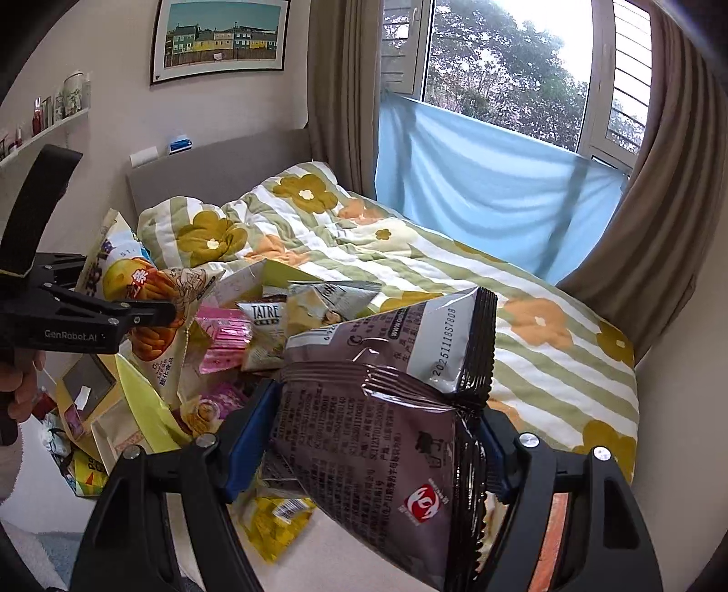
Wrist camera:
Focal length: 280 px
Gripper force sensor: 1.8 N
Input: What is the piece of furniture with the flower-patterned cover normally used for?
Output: Sleeping or resting
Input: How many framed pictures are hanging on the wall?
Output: There is one framed picture on the wall.
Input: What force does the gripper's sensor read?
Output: The gripper force sensor reads 1.8 N.
Input: What depth would a depth sensor at the camera report for the surface at x=198, y=104 in centimetres?
Output: Roughly 85.4 cm.
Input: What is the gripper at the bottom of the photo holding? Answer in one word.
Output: Bag
Input: how far the surface at x=374, y=200 from the brown snack bag at x=377, y=410
Report lengths in centimetres.
Output: Roughly 162.9 cm.
